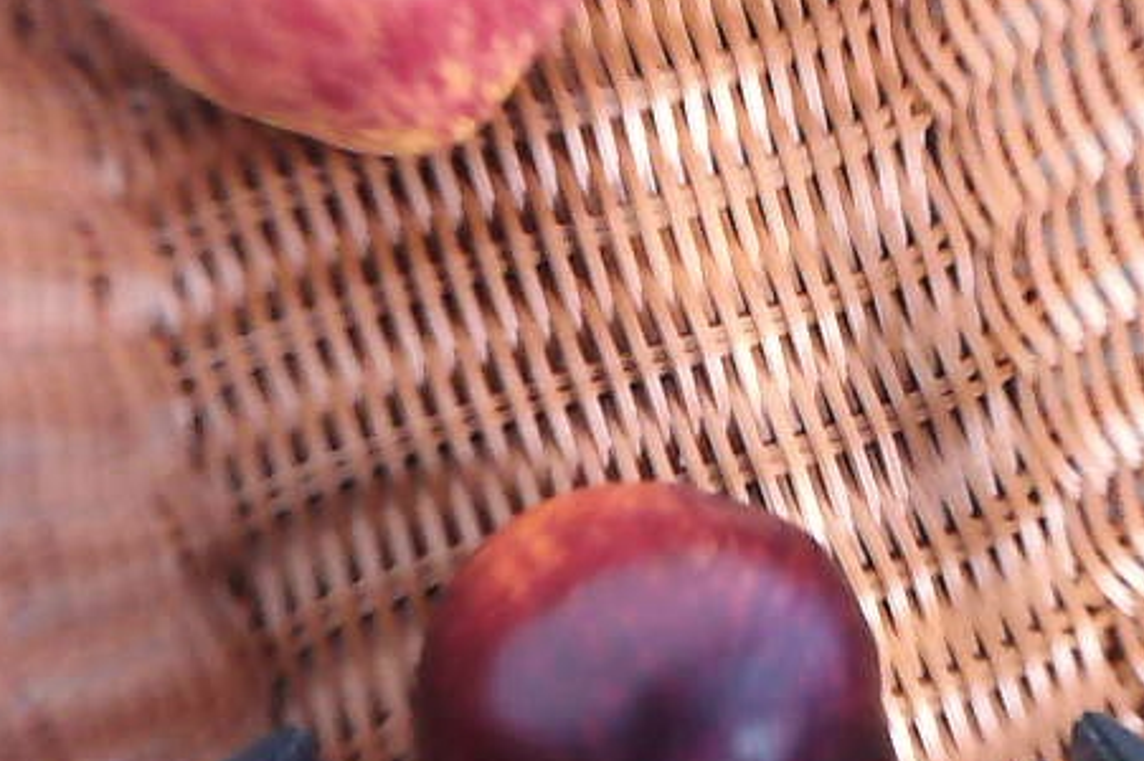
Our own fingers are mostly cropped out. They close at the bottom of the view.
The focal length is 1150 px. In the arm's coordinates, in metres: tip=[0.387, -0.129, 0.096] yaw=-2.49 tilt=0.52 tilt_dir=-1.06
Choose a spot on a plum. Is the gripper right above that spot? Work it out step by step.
Plum: at (658, 736)
Where the gripper would land: (704, 751)
Error right in the image ≈ -0.005 m
Error up in the image ≈ 0.001 m
Image right, in the arm's axes = (cos(yaw), sin(yaw)) = (cos(-2.49), sin(-2.49)) = (-0.795, -0.606)
Image up, in the arm's axes = (-sin(yaw), cos(yaw)) = (0.606, -0.795)
Move = error right · image right + error up · image up = -0.005 · (-0.795, -0.606) + 0.001 · (0.606, -0.795) = (0.005, 0.002) m
New position = tip + move = (0.387, -0.129) + (0.005, 0.002) = (0.392, -0.127) m
Length of the move = √(0.005² + 0.002²) = 0.005 m
Lined up (within 0.02 m)? 0.005 < 0.02, so yes
